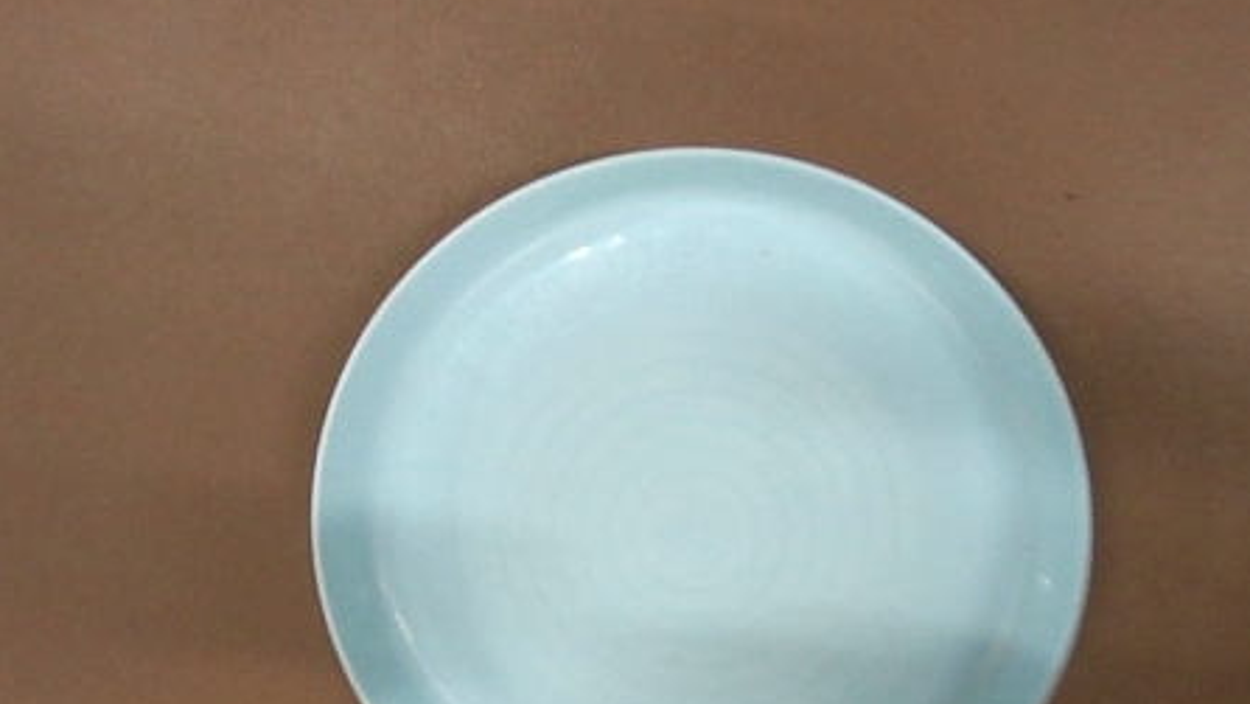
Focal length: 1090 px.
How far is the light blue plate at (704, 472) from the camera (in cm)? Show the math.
Physical size ~ 18.4 cm
Edge pixels: (314, 496), (1088, 491)
Size in the image = sqrt((1088 - 314)**2 + (496 - 491)**2) = 774 px
Depth = focal length * physical size / size in the image = 1090 * 18.4 / 774 = 25.9 cm
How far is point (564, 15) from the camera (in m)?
0.250
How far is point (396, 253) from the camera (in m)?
0.266
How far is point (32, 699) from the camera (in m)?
0.303
